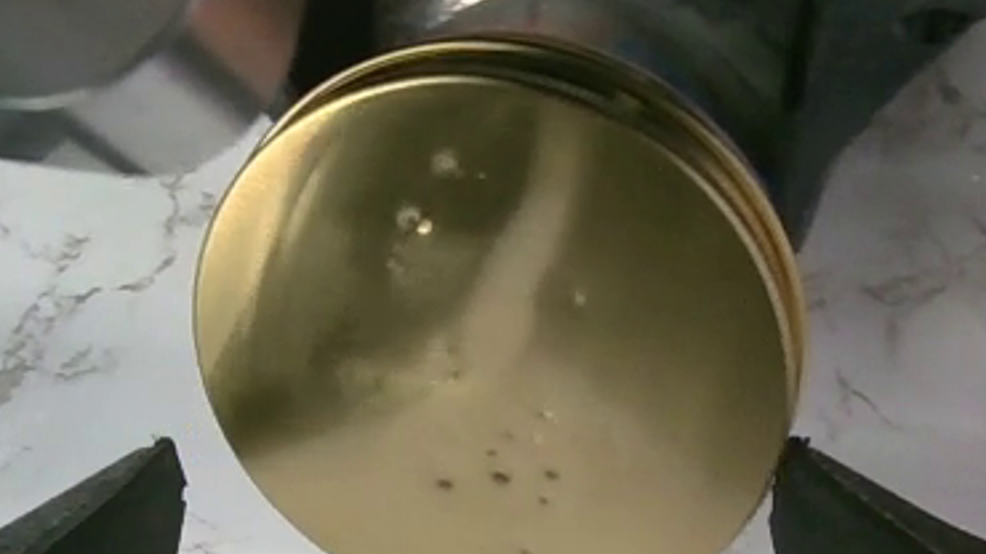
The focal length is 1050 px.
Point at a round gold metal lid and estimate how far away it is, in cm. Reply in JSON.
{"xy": [499, 310], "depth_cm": 13.4}
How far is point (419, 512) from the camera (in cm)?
15.1
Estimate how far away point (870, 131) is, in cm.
18.1
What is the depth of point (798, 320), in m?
0.131
